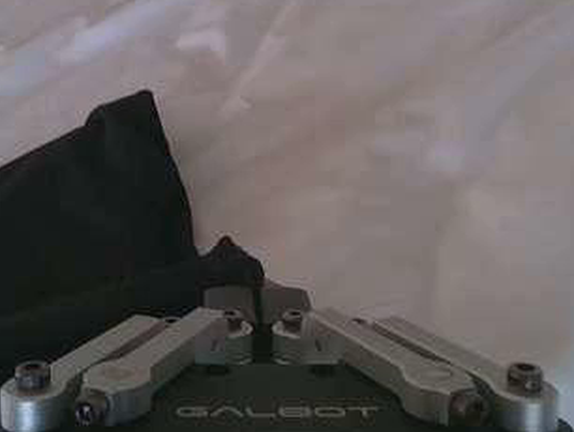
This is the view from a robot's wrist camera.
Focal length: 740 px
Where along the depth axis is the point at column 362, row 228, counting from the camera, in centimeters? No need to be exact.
29 cm.
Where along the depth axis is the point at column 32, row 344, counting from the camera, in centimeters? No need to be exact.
26 cm.
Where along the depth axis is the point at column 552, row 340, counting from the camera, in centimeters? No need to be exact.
22 cm.
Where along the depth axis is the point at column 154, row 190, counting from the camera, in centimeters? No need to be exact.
33 cm.
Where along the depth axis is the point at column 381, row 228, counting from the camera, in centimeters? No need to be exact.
28 cm.
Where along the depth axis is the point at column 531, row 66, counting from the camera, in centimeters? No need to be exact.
32 cm.
